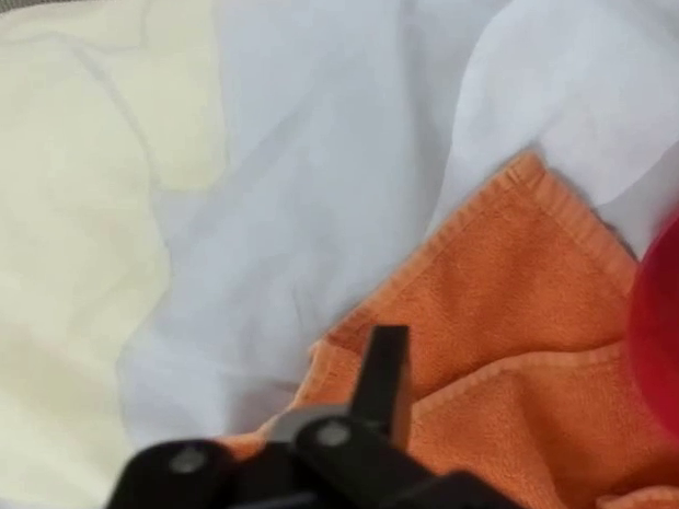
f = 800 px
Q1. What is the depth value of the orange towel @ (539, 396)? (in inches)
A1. 13.2 in.

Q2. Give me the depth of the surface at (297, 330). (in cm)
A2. 34.9 cm.

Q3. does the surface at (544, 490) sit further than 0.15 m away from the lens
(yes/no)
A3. Yes.

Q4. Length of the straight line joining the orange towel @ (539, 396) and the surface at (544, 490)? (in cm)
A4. 3.9 cm.

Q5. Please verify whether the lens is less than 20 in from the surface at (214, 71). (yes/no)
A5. Yes.

